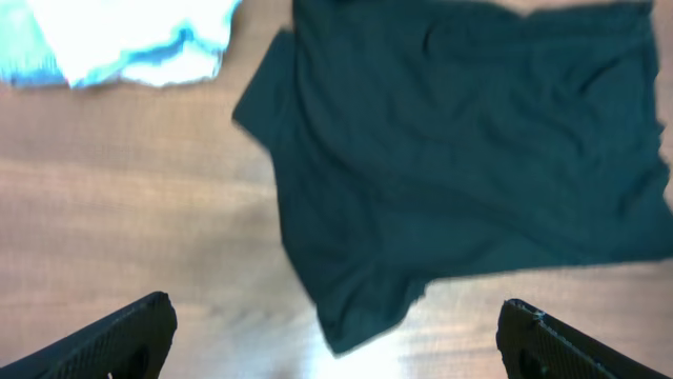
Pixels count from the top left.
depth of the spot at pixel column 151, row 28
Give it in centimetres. The spot at pixel column 151, row 28 sits about 36.5 cm away.
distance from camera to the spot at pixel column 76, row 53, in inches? Around 14.7 in.
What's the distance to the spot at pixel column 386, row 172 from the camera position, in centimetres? Roughly 46.3 cm from the viewpoint.
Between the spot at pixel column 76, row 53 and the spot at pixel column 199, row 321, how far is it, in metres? About 0.345 m, straight-line.
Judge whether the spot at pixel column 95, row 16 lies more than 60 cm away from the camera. no
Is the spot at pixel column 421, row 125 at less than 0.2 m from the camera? no
